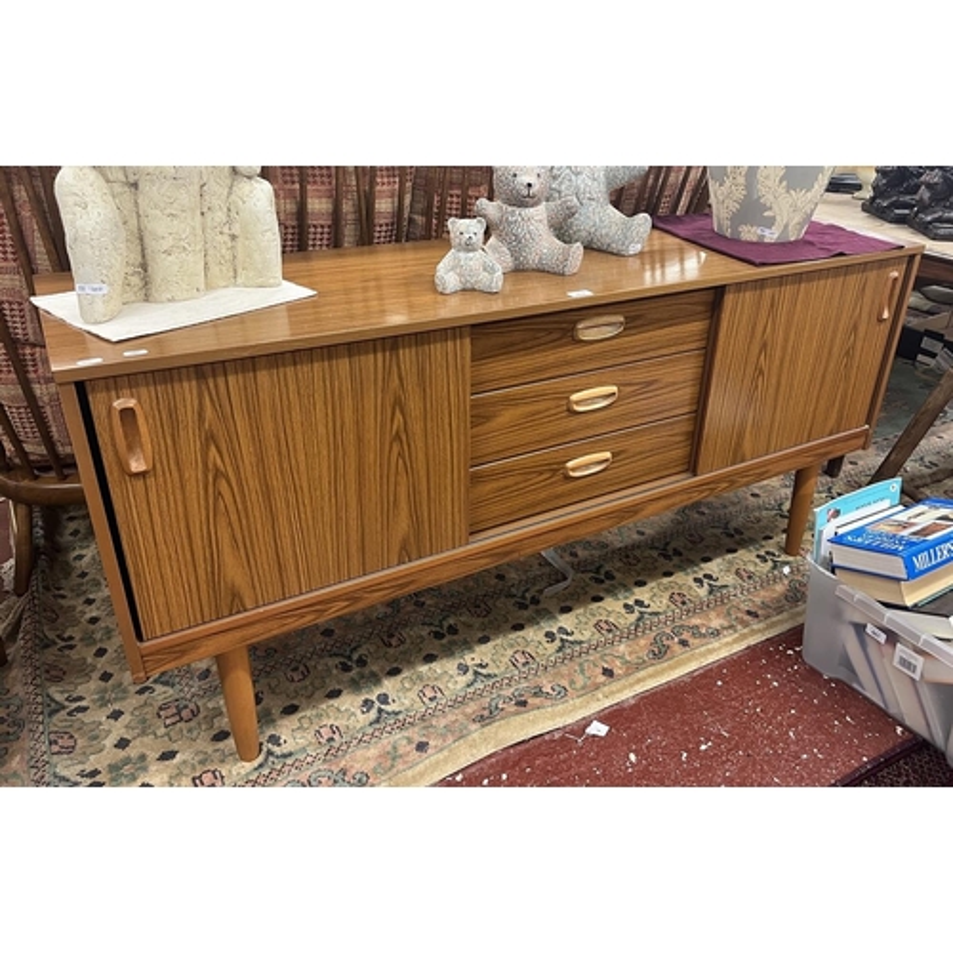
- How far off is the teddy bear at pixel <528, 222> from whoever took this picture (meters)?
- approx. 2.24m
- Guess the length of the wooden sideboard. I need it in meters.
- approx. 1.43m
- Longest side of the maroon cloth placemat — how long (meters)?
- approx. 0.50m
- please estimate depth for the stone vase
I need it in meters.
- approx. 2.47m
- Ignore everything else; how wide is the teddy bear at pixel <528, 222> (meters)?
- approx. 0.18m
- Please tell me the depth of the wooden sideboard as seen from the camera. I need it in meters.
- approx. 2.15m
